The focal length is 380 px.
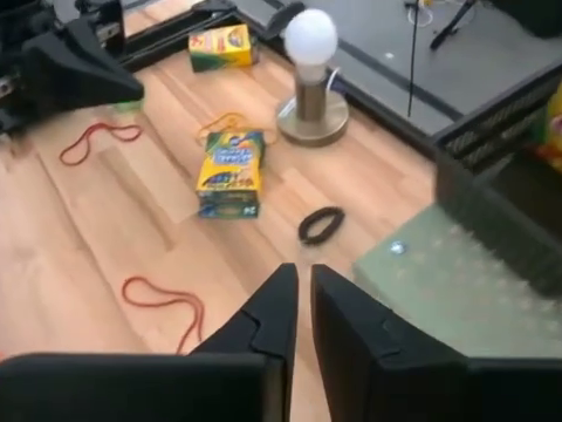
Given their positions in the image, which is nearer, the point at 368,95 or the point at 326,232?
the point at 326,232

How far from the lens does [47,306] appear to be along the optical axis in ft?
1.283

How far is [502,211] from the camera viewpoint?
0.194 m

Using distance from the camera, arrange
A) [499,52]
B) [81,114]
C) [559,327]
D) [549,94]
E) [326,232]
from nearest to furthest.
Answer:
1. [559,327]
2. [549,94]
3. [326,232]
4. [81,114]
5. [499,52]

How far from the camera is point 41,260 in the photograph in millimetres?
423

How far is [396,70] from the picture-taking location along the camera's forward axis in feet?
6.180

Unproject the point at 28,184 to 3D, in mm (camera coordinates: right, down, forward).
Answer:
(-334, -35, 491)

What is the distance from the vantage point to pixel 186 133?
0.528 m

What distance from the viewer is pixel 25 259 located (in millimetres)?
425

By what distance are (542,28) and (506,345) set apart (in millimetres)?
2322

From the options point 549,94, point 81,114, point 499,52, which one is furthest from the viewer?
point 499,52

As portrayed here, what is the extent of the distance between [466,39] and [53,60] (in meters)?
2.209

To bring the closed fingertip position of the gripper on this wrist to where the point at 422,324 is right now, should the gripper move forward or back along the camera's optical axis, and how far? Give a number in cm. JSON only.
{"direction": "forward", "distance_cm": 10.1}

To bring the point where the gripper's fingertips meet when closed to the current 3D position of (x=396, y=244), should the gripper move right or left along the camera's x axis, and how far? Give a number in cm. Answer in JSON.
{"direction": "right", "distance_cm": 6.4}

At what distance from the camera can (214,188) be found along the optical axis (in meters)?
0.437

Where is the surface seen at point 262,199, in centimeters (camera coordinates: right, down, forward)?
(-2.2, -1.3, 45.4)

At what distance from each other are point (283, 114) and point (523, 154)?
1.004ft

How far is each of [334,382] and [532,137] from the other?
0.263m

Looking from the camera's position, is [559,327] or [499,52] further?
[499,52]

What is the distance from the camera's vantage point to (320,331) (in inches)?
3.61

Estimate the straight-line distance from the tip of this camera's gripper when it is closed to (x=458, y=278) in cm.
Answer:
15.2

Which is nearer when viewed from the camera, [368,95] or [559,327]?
[559,327]

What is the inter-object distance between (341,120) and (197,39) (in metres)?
0.287

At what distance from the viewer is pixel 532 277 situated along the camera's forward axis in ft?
0.693

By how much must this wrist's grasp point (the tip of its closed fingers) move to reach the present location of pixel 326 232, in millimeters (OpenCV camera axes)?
(41, 5, 306)

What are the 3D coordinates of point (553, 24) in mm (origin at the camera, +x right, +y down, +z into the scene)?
(1340, -920, 1877)
